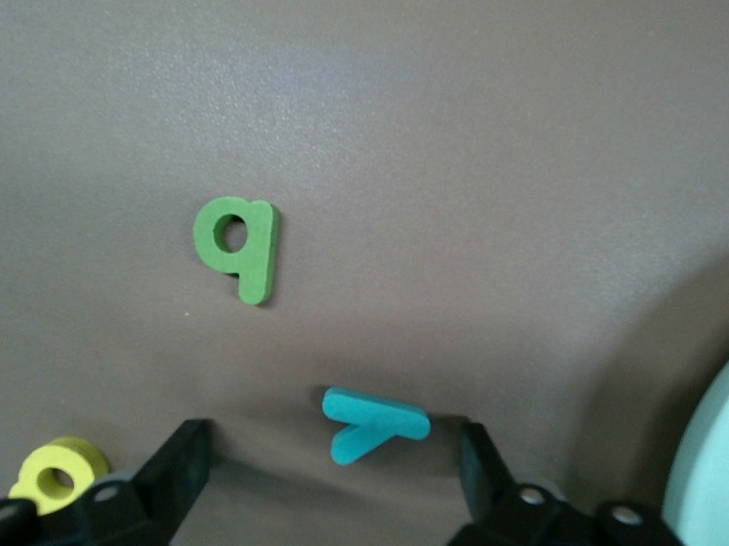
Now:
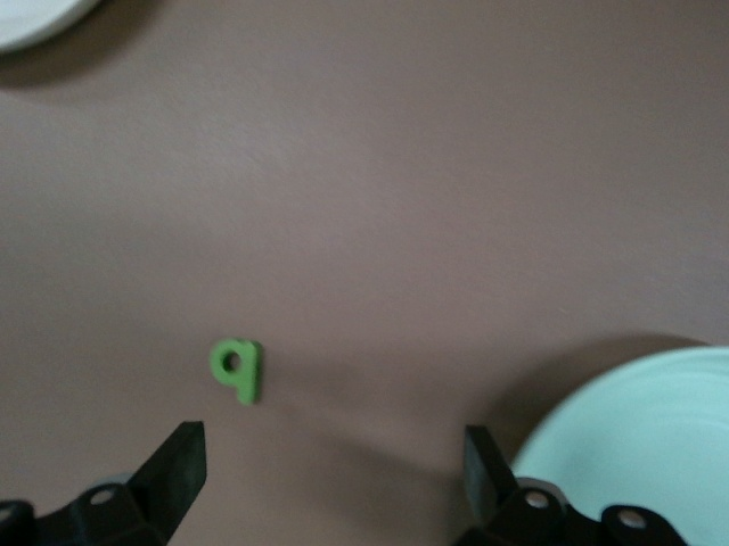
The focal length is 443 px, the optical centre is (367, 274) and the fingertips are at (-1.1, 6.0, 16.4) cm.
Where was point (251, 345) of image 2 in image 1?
[266, 205]
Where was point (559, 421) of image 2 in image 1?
out of view
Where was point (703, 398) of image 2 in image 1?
out of view
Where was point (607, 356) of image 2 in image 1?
out of view
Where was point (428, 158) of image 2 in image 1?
out of view
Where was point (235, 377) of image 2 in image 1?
[235, 259]
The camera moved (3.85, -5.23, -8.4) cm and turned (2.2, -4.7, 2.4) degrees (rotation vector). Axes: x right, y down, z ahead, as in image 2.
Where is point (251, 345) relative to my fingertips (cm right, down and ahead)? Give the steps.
Match in image 1: (266, 205)
Lens distortion: small
Without the rotation = (266, 205) rotated by (-2.2, 4.7, -2.4) degrees = (302, 227)
Shift in y = 227 − 345 = -118 px
Pixels from centre = 227 − 274 = -47 px
Depth = (focal length × move down − pixels from centre × move ahead) ÷ shift = (443 × (-5.23) − (-47) × (-8.4)) ÷ (-118) = (-2316.89 − 394.8) ÷ (-118) = -2711.69 ÷ (-118) = 23.0 cm
Right of the camera = (x − centre x) × depth ÷ focal length = (251 − 367) × 23.0 ÷ 443 = -6.0 cm
Down from the camera = (y − centre y) × depth ÷ focal length = (345 − 274) × 23.0 ÷ 443 = 3.7 cm
From the fingertips = (right, down, depth) − fingertips = (-6.0, 3.7, 23.0) − (-1.1, 6.0, 16.4) = (-4.9, -2.3, 6.6) cm
Between the fingers? no
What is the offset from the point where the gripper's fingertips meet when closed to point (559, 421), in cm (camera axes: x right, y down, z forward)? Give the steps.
Match in image 1: out of view, so can't triangulate
Depth ≈ 20.1 cm
Right of the camera = (x − centre x) × depth ÷ focal length = (559 − 367) × 20.1 ÷ 443 = 8.7 cm
Down from the camera = (y − centre y) × depth ÷ focal length = (421 − 274) × 20.1 ÷ 443 = 6.7 cm
From the fingertips = (right, down, depth) − fingertips = (8.7, 6.7, 20.1) − (-1.1, 6.0, 16.4) = (9.8, 0.7, 3.7) cm
Between the fingers? no
